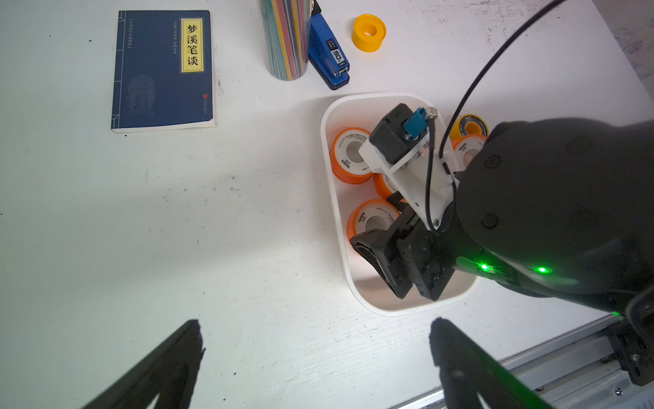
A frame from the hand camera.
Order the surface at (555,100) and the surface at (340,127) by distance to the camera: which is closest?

surface at (340,127)

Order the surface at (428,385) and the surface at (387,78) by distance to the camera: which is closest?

surface at (428,385)

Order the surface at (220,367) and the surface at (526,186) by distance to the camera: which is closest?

surface at (526,186)

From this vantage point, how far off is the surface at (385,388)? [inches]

10.8

